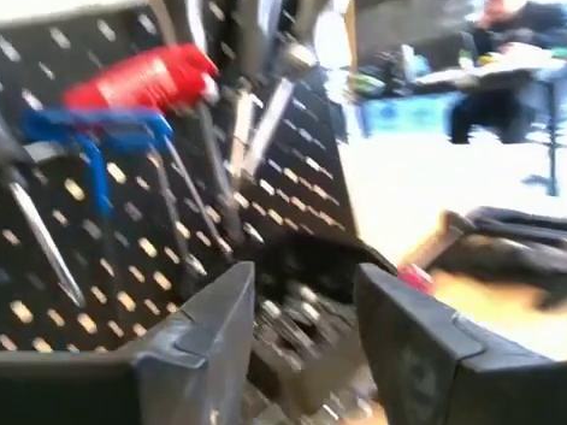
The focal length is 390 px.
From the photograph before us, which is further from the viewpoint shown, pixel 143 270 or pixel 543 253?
pixel 543 253

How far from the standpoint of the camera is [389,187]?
3.559 ft

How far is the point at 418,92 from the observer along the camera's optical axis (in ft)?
7.22

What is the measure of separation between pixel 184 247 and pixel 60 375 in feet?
0.72

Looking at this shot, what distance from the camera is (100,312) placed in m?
0.21

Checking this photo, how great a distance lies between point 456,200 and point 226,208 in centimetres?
75.1

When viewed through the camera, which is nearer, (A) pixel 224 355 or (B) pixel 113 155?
(A) pixel 224 355

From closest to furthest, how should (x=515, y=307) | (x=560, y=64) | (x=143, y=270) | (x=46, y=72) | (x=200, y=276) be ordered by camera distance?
1. (x=46, y=72)
2. (x=143, y=270)
3. (x=200, y=276)
4. (x=515, y=307)
5. (x=560, y=64)

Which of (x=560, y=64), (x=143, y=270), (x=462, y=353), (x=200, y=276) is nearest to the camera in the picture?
(x=462, y=353)

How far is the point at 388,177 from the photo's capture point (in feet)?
3.82

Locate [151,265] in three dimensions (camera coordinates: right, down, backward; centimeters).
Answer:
(-8.1, 3.2, -23.4)

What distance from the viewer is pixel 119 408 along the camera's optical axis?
3.5 centimetres

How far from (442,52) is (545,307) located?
2173 millimetres

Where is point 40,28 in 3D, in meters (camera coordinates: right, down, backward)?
(-0.122, -0.093, -0.189)

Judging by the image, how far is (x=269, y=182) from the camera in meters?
0.30

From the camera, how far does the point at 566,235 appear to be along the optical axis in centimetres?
63.2

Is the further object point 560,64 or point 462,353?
point 560,64

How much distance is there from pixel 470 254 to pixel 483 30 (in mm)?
2207

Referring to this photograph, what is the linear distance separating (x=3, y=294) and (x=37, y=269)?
19 millimetres

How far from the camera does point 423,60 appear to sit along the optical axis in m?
2.29

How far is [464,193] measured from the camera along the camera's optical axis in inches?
35.94

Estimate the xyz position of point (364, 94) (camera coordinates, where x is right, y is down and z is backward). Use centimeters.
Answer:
(51.6, -76.0, -253.6)

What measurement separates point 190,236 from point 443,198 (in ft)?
2.64
